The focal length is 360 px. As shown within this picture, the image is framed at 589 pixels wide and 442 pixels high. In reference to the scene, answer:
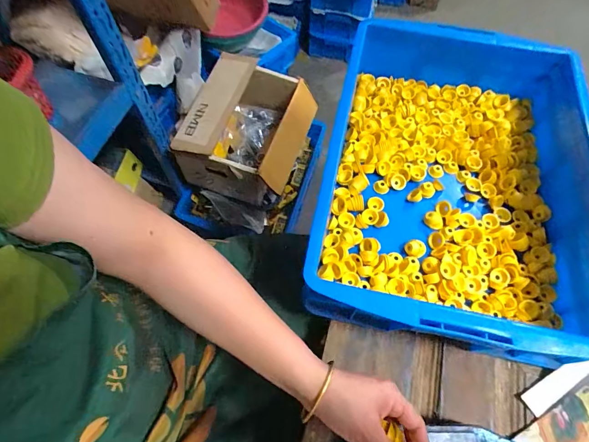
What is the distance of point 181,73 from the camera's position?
926mm

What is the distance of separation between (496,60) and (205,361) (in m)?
0.665

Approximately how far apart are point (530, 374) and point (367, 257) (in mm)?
251

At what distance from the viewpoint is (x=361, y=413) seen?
0.320 meters

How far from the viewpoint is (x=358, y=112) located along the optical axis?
2.065ft

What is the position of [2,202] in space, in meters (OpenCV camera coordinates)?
(-0.169, -0.011, 0.209)

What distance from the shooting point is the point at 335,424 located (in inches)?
12.82

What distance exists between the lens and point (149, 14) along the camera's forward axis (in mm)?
906

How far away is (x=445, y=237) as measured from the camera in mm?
526

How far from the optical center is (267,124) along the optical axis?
1005 mm

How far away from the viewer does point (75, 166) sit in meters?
0.265

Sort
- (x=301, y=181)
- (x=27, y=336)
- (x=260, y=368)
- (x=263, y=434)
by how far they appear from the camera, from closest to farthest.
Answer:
1. (x=27, y=336)
2. (x=260, y=368)
3. (x=263, y=434)
4. (x=301, y=181)

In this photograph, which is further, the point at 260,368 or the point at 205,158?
the point at 205,158

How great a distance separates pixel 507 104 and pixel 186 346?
64.8 centimetres

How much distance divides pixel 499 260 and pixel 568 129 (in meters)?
0.226

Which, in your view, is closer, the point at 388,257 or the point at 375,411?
the point at 375,411

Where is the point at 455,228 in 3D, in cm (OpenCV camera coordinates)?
(23.9, 1.0, 53.3)

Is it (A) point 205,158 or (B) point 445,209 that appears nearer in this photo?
(B) point 445,209

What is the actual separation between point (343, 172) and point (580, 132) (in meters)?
0.333

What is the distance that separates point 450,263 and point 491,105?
0.326 metres

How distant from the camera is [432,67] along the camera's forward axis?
645 millimetres

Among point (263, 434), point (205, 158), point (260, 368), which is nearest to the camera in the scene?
point (260, 368)

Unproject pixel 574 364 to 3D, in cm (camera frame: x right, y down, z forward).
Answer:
(34.4, 17.6, 44.4)
